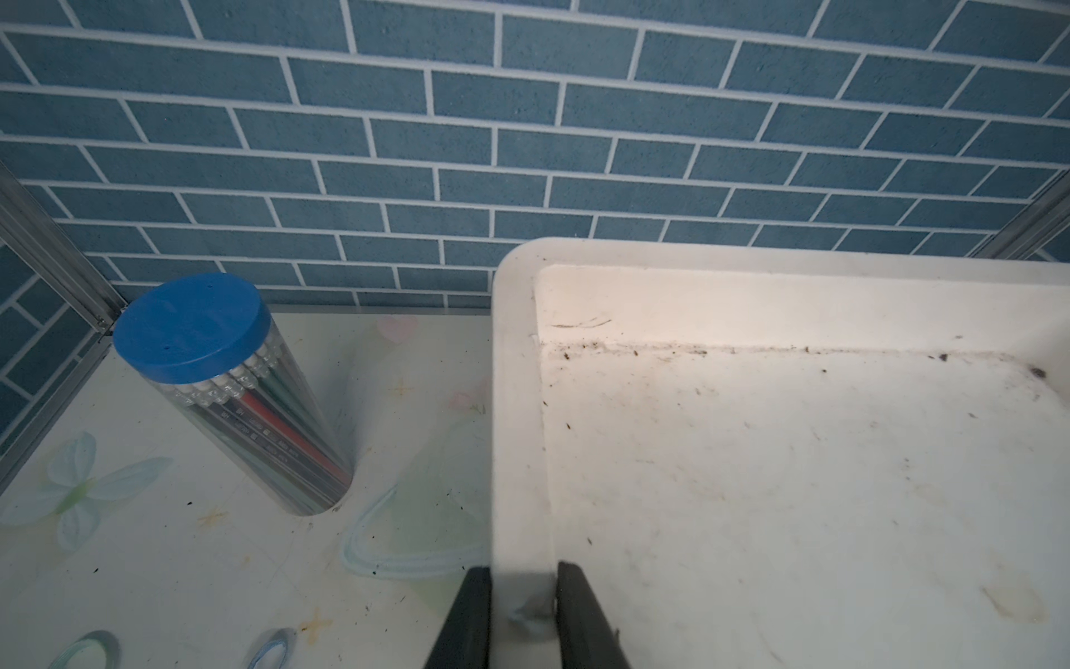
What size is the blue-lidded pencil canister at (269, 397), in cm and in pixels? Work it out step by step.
True size ≈ 20.2 cm
Endpoints: (153, 289), (352, 475)
Size in pixels = √((352 - 153)² + (475 - 289)²) = 272 px
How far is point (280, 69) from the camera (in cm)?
32.1
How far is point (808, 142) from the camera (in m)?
0.388
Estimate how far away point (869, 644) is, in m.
0.104
